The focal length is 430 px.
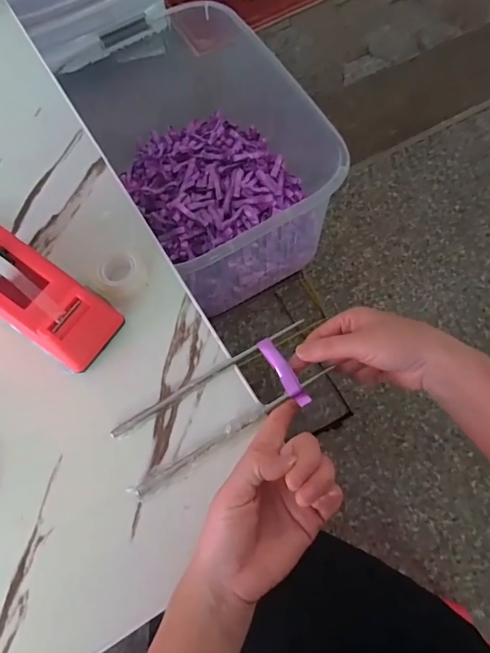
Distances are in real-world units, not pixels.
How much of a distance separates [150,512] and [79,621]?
8.6 cm

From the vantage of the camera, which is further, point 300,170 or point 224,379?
point 300,170

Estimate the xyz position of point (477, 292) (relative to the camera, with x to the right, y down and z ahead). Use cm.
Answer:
(63.0, -9.2, 117.6)

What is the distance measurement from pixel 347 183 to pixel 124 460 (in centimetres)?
122.9

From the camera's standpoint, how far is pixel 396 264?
1.227m

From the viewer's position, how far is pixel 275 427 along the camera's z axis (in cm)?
33.2

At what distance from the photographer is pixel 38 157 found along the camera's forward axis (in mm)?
481

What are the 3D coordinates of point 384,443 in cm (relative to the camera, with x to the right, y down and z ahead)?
(33.2, 27.8, 103.5)

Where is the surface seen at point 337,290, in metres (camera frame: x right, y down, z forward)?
(0.259, -0.101, 1.205)

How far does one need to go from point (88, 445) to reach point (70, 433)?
0.062 ft

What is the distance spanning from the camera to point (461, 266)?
121.0cm

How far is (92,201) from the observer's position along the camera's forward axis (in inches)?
17.44

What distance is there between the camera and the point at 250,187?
2.495ft

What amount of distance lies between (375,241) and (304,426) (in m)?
0.581

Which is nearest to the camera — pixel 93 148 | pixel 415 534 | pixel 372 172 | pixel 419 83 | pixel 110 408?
pixel 110 408

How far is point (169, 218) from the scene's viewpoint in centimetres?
76.0

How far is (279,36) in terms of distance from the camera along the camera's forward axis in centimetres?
167.5

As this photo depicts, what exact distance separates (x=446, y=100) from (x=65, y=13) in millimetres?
1275

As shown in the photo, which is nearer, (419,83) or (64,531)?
(64,531)

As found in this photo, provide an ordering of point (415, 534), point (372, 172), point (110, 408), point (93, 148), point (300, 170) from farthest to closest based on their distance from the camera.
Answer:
point (372, 172)
point (415, 534)
point (300, 170)
point (93, 148)
point (110, 408)

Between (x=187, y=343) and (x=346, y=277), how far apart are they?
91.3 cm

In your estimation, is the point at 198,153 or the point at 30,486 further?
the point at 198,153

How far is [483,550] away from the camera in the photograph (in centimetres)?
93.4
